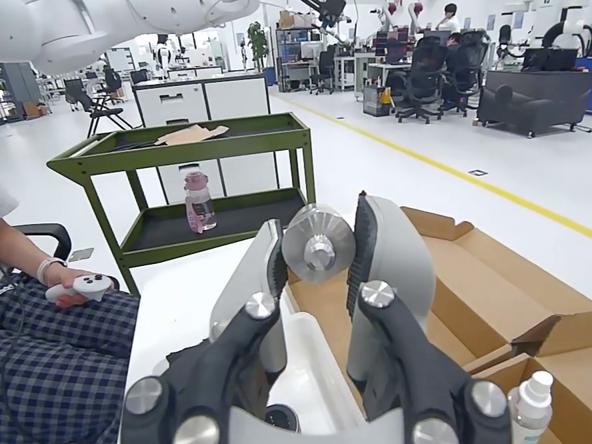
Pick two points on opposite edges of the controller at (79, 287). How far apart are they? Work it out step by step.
Real size ≈ 12.4 cm
Edges: (47, 289), (110, 286)
Size in the image = √((110 − 47)² + (289 − 286)²) = 63 px
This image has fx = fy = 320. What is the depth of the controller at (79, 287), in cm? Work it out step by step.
Depth = focal length × real size ÷ size in the image = 320 × 12.4 ÷ 63 = 63.0 cm
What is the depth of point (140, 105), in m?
1.802
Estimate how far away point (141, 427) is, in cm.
6.3
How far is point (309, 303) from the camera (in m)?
0.556
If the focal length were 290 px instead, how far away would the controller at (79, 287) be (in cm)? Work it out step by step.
Depth = focal length × real size ÷ size in the image = 290 × 12.4 ÷ 63 = 57.1 cm
